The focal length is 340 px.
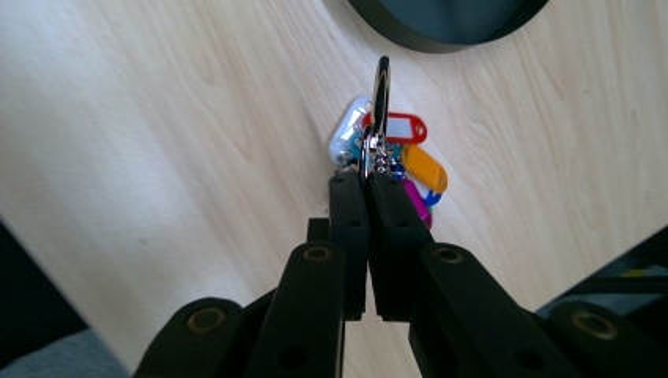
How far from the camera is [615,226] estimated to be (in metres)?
0.305

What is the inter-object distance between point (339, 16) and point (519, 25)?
11.1 cm

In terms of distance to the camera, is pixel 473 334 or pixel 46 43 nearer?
pixel 473 334

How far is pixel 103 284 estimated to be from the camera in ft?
0.676

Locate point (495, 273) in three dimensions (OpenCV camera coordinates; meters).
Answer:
(0.133, 0.070, 0.281)

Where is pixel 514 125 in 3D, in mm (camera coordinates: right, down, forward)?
(136, -48, 257)

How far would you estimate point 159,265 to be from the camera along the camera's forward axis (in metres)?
0.212

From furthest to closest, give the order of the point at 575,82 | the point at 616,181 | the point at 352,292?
the point at 616,181 → the point at 575,82 → the point at 352,292

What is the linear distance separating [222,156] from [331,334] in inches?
6.93

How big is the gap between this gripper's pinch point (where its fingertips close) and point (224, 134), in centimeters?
12.7

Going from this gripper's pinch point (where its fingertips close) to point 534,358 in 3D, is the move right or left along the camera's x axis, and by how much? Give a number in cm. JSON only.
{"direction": "right", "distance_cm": 2.0}

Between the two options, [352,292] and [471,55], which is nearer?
[352,292]

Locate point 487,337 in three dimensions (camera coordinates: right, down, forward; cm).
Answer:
(2.3, 2.2, 5.0)

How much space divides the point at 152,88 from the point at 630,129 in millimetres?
366

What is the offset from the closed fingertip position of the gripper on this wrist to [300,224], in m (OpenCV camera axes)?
(-0.031, 0.017, 0.117)

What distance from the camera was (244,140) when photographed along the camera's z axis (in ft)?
0.691

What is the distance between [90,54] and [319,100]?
0.127 m

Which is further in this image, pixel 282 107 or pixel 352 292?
pixel 282 107

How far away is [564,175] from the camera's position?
10.97 inches

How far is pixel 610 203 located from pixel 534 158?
0.319 feet

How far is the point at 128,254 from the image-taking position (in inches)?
8.12

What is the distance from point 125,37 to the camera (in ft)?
0.605

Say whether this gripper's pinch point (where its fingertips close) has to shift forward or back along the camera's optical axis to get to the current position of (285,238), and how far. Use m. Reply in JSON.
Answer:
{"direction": "forward", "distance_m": 0.117}

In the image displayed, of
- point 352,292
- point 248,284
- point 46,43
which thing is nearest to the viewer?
point 352,292

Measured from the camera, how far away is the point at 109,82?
18.7 centimetres

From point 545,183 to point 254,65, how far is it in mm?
240

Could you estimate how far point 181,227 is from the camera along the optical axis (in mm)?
211
